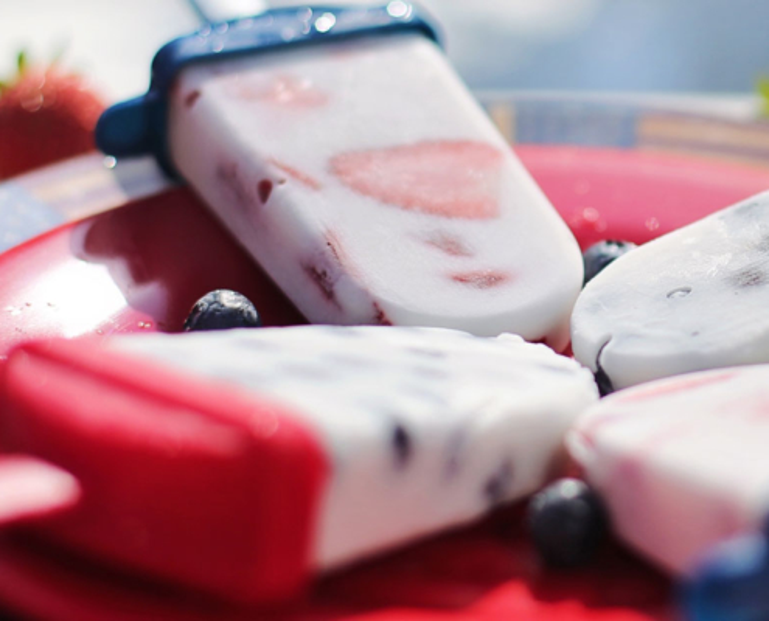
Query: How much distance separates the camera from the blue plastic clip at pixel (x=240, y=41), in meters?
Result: 0.287 meters from the camera.
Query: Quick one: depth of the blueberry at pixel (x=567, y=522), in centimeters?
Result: 19.9 centimeters.
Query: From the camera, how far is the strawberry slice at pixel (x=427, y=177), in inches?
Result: I'd say 10.6 inches.
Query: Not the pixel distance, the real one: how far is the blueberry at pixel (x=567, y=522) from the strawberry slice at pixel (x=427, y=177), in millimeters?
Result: roughly 89 millimeters
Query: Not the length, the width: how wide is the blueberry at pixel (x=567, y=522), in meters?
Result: About 0.011 meters across.
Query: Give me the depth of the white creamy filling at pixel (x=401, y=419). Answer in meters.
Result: It's roughly 0.197 meters from the lens.
